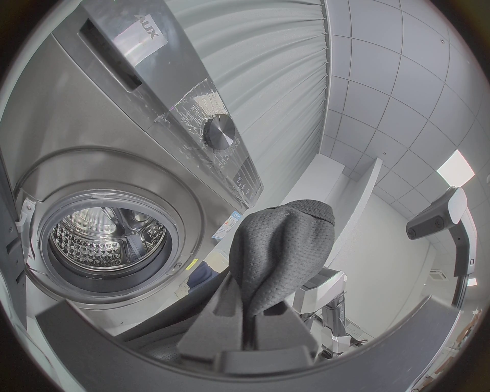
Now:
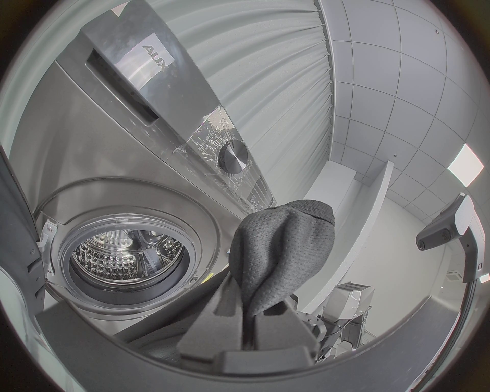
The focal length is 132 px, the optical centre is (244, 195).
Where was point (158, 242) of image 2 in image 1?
[142, 228]
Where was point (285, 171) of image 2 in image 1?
[274, 160]
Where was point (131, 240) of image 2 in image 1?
[114, 226]
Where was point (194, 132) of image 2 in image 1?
[178, 101]
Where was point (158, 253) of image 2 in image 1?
[142, 239]
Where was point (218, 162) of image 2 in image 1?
[202, 136]
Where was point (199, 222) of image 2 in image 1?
[182, 202]
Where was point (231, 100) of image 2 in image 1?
[224, 83]
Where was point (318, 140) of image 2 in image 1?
[309, 132]
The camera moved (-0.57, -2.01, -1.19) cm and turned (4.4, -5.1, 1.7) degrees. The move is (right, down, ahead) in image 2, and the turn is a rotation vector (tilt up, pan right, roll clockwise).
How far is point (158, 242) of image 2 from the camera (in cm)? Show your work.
Same point in image 1: (142, 228)
Lens distortion: too large to triangulate
Estimated depth ≈ 54.5 cm
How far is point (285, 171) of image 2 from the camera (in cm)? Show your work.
Same point in image 1: (274, 160)
Lens distortion: small
Without the rotation = (274, 160) rotated by (-4.4, 5.1, -1.7) degrees = (285, 169)
Shift in y = 169 - 171 = -2 px, too small to triangulate
Estimated depth ≈ 146.7 cm
